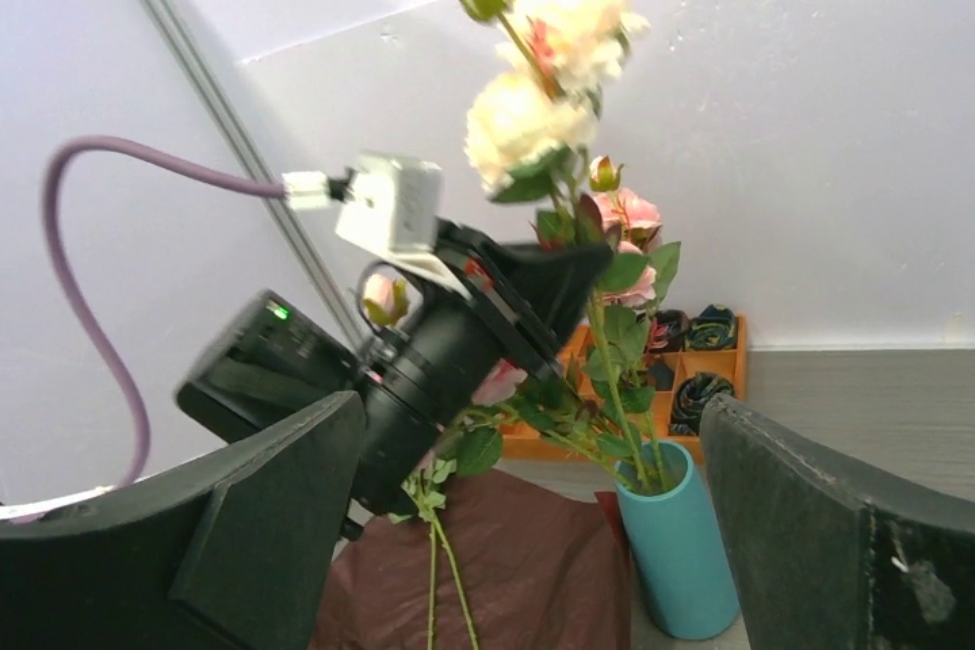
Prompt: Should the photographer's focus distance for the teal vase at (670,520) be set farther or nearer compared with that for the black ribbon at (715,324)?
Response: nearer

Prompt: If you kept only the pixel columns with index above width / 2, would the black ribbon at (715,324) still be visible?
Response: yes

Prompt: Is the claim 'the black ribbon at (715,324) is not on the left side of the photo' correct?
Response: yes

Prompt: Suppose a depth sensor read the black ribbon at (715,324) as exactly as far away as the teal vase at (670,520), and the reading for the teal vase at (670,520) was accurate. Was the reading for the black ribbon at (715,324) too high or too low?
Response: too low

